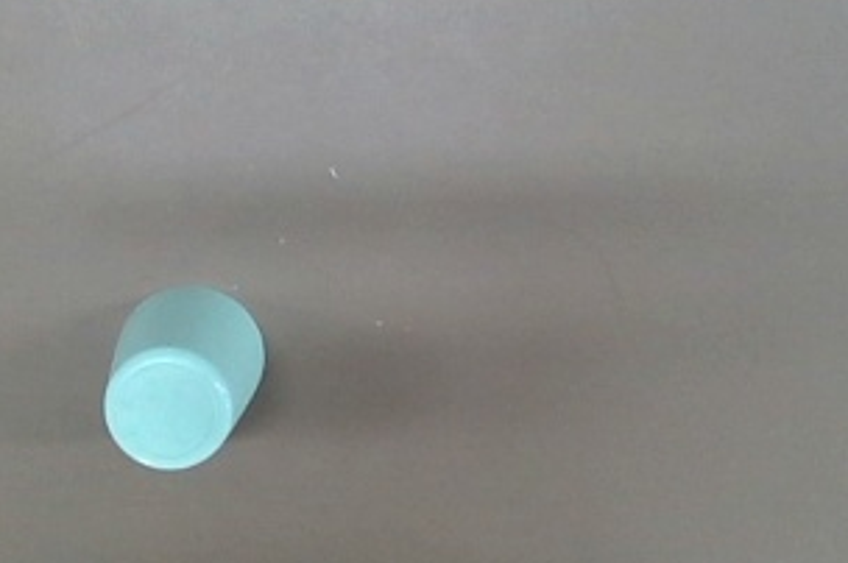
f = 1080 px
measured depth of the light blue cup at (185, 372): 46.6 centimetres
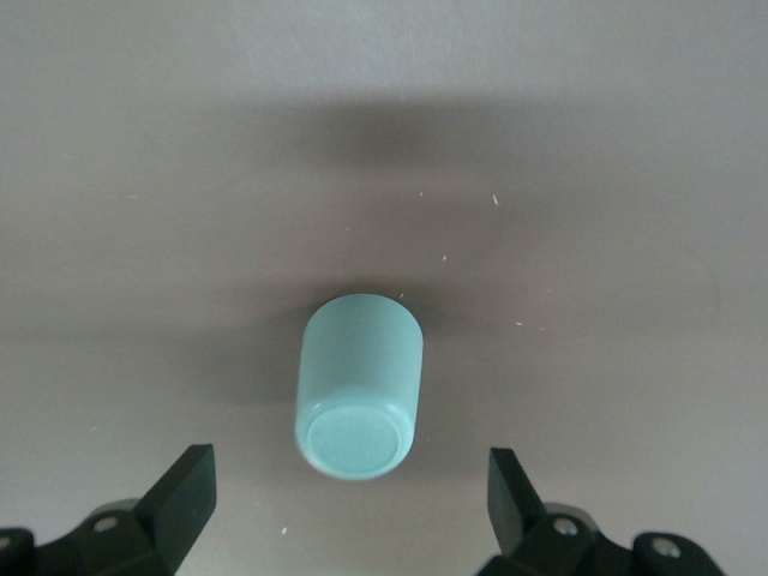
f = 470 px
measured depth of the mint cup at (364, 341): 24.4 centimetres
